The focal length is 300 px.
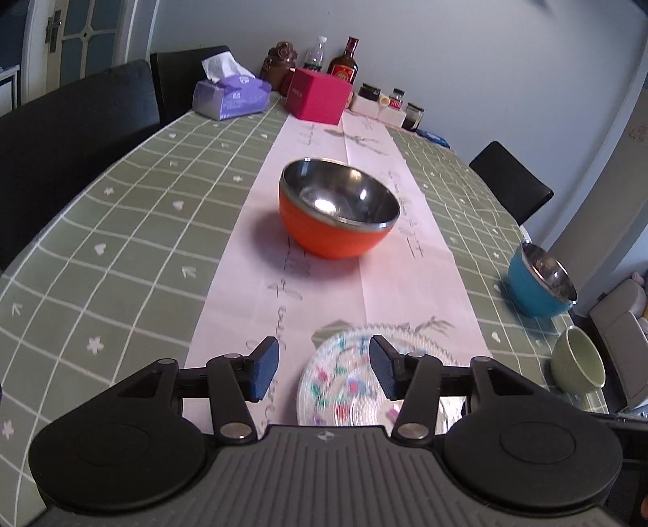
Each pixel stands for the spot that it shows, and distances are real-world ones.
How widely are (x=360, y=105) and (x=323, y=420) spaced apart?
0.99 metres

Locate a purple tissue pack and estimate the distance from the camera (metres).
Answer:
(231, 95), 0.519 metres

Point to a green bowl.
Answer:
(579, 365)

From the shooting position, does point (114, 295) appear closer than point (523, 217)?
Yes

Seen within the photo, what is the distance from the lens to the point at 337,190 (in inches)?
13.74

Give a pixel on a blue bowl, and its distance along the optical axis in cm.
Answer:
(541, 284), 32.8 cm

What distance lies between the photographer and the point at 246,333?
233 mm

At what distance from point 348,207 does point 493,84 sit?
106.3 cm

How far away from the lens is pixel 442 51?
0.83 metres

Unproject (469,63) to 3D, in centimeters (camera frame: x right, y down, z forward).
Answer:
(54.4, -78.4, 84.5)

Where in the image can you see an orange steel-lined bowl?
(338, 213)

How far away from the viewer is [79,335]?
17.2 centimetres

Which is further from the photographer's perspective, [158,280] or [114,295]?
[158,280]

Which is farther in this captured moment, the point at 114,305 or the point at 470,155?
the point at 470,155

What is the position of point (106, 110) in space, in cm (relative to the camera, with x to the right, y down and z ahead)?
(-34.3, -25.2, 33.1)

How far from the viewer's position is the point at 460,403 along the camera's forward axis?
0.23m

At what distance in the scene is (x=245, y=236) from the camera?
0.31m

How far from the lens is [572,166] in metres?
1.06

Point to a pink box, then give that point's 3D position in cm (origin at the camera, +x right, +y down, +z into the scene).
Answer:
(318, 101), at (-1.6, -41.1, 65.6)

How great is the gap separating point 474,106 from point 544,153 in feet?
1.48

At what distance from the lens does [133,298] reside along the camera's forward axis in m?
0.21

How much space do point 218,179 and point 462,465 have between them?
0.41 m
